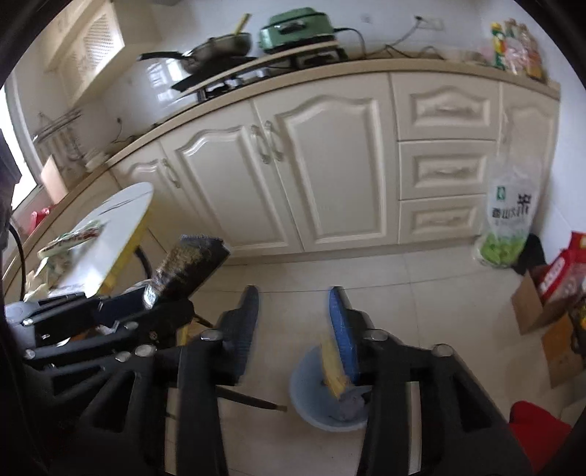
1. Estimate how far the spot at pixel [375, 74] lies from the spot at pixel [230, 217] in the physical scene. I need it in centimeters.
72.2cm.
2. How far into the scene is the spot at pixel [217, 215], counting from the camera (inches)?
34.9in.
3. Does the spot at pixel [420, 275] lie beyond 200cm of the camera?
No.
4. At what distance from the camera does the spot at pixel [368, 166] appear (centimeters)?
65.1cm.
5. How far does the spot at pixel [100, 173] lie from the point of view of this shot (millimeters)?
735mm.
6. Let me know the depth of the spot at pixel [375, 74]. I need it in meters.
0.452m.
